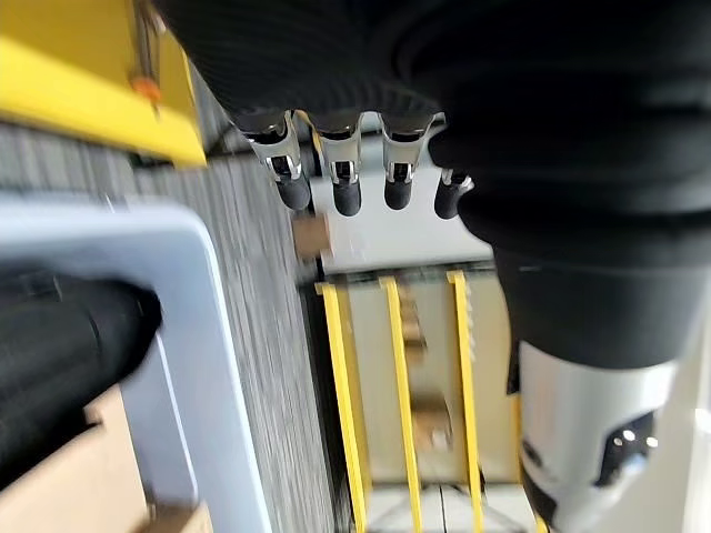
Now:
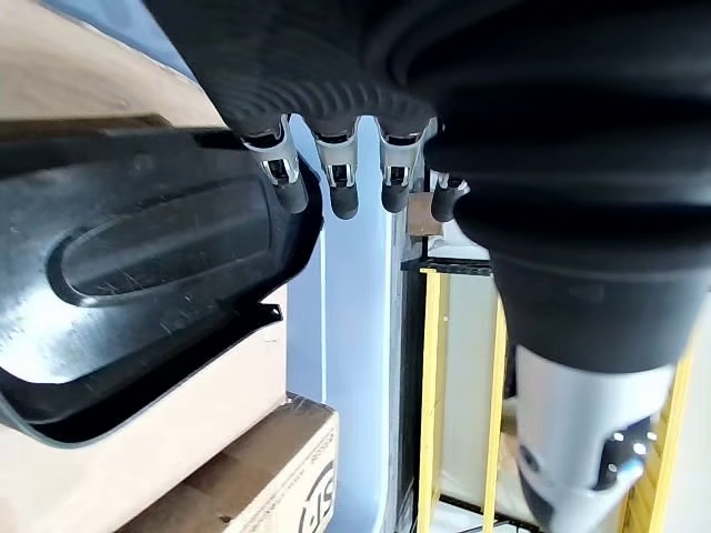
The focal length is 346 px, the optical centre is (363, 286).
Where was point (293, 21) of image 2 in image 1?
on the gripper
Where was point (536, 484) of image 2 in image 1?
on the gripper
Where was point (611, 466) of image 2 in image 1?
on the gripper
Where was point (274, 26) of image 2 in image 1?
on the gripper
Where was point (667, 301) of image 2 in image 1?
on the gripper
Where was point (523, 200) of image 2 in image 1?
on the gripper
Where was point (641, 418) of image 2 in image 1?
on the gripper
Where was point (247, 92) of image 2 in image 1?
on the gripper
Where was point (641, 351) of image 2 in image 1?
on the gripper
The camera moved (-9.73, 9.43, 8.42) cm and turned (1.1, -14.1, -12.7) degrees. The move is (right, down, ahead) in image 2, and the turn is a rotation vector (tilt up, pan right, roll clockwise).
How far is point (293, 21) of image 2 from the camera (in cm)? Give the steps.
Match in image 1: it moves with the camera, so can't triangulate
Depth ≈ 6.2 cm
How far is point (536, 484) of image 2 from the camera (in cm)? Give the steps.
Match in image 1: it moves with the camera, so can't triangulate
Depth ≈ 7.8 cm
